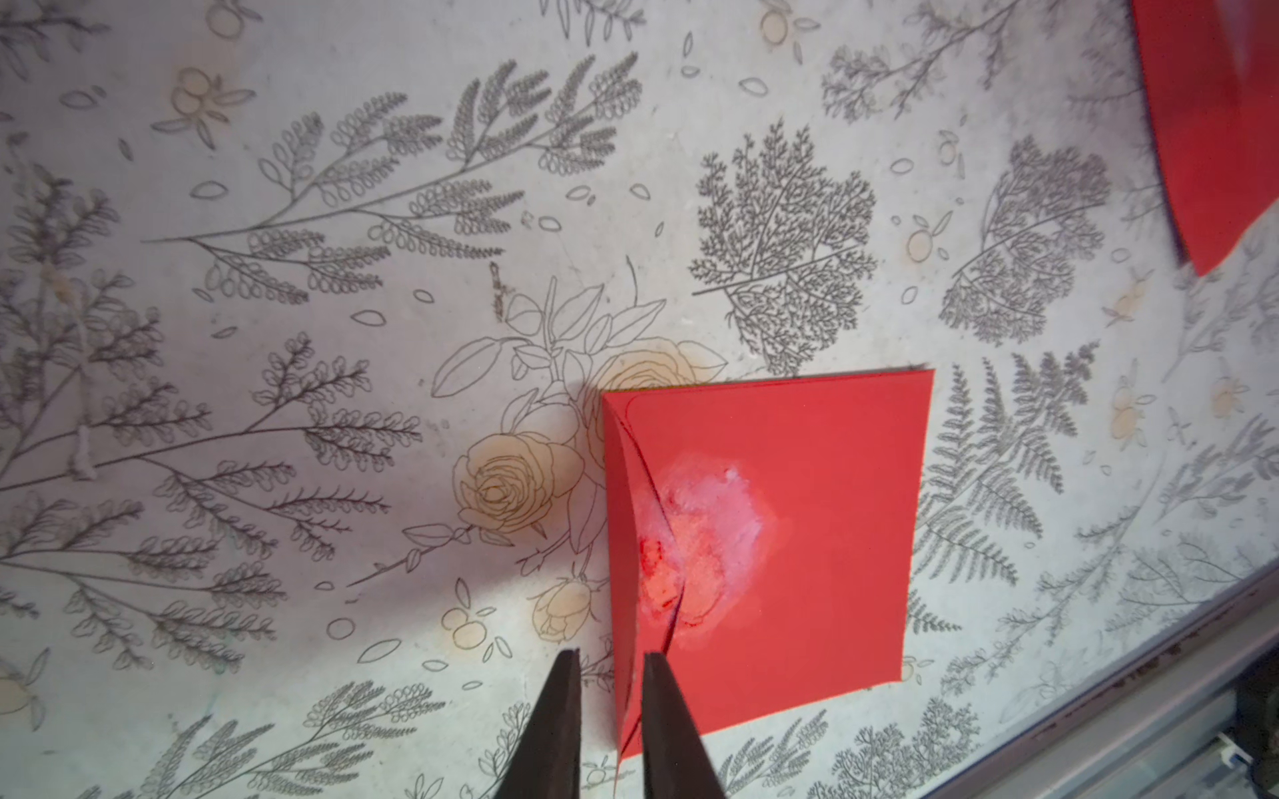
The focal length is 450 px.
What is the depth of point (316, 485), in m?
0.108
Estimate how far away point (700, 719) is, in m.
0.144
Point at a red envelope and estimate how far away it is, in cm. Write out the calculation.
Pixel: (761, 478)
Opposite edges: (767, 381), (780, 710)
Span in the image = sqrt((780 - 767)^2 + (710 - 381)^2) = 329 px
Physical span ≈ 10.7 cm
Distance = focal length * physical span / span in the image = 450 * 10.7 / 329 = 14.6 cm
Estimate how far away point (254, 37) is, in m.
0.090
